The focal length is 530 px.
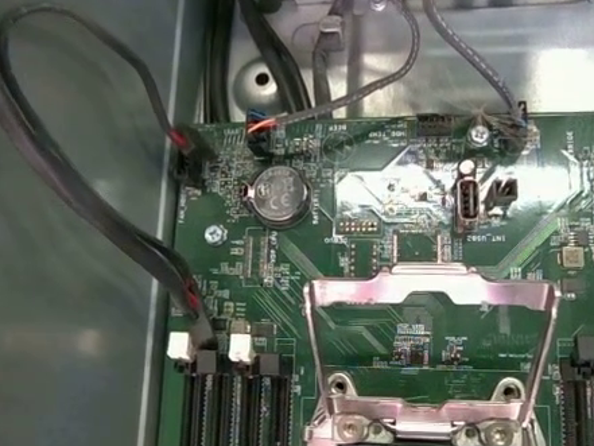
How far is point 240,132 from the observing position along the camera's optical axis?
20.5 cm

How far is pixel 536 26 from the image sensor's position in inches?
8.11

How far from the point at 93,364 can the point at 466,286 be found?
0.107 meters

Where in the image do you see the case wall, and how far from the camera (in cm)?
(27, 325), 12.9 cm

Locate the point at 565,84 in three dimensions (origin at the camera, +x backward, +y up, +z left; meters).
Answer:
(-0.198, 0.053, -0.103)

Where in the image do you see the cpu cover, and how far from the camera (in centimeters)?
[429, 283], 12.6 centimeters

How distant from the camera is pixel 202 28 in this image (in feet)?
0.765

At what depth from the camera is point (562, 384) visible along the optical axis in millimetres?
160

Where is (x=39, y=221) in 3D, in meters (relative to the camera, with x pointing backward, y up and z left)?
(-0.135, 0.000, 0.063)

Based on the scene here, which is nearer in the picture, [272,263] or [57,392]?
[57,392]

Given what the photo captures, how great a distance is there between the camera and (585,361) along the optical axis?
5.85 inches

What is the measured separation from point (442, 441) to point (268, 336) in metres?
0.067

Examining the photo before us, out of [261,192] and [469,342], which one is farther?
[261,192]

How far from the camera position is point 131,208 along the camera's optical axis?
179 millimetres

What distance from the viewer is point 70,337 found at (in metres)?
0.145

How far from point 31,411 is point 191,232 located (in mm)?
85

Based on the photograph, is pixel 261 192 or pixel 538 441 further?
pixel 261 192

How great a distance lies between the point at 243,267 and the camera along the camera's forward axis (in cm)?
19.3

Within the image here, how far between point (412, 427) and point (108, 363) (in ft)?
0.315
